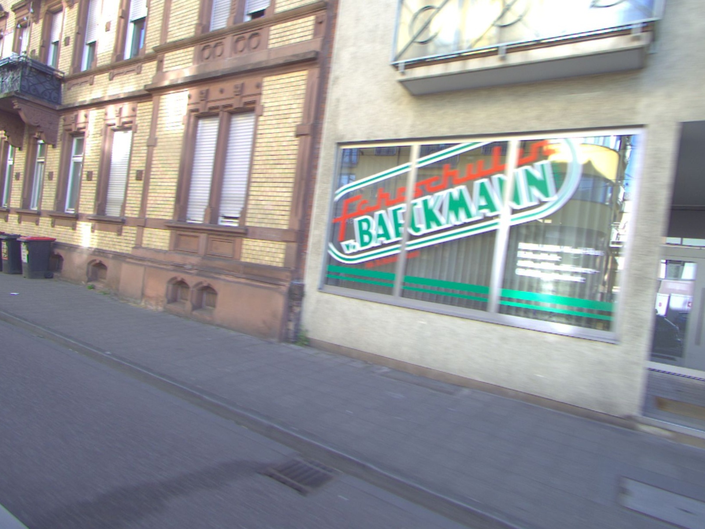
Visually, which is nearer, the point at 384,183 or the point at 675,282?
the point at 384,183

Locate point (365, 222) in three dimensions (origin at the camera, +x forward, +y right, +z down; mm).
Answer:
(6733, 200, -624)

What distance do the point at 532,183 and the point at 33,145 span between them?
14824 millimetres

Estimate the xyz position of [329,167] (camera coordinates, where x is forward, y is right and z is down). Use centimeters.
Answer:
(712, -37, -152)

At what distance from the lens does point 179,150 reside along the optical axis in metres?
9.15

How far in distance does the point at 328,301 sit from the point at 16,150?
518 inches

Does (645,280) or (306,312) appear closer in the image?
(645,280)

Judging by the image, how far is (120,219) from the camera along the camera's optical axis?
33.7 feet

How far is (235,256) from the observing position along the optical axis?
7.96 metres

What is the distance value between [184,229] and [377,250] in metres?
4.33

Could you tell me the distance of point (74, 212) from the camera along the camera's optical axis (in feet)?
38.6

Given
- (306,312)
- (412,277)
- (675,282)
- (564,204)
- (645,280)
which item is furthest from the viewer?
(675,282)

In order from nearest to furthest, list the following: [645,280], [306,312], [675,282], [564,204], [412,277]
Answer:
[645,280] → [564,204] → [412,277] → [306,312] → [675,282]

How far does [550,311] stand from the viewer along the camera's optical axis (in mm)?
5143

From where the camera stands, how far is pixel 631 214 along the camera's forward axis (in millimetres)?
4797

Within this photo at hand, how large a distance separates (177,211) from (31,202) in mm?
8015

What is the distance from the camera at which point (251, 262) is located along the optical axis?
773cm

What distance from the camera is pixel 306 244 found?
724 centimetres

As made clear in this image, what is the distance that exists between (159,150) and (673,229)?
10.4 meters

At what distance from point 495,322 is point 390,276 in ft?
5.52

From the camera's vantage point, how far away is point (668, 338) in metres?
7.96

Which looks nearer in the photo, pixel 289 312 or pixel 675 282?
pixel 289 312

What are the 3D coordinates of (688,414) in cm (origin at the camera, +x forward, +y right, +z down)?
(490, 387, 166)
